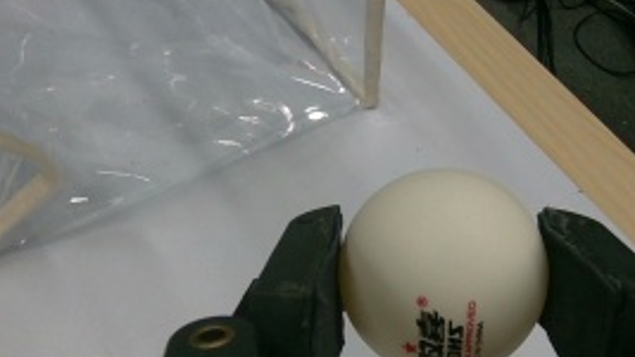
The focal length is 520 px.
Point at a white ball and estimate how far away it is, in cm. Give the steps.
Pixel: (443, 274)
Endpoints: (341, 273), (548, 273)
Size in pixels = 548 − 341 = 207 px
Actual size ≈ 3.5 cm
Depth = focal length × actual size / size in pixels = 520 × 3.5 / 207 = 8.8 cm
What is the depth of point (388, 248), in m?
0.084
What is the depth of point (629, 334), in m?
0.071
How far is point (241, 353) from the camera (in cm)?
6.5
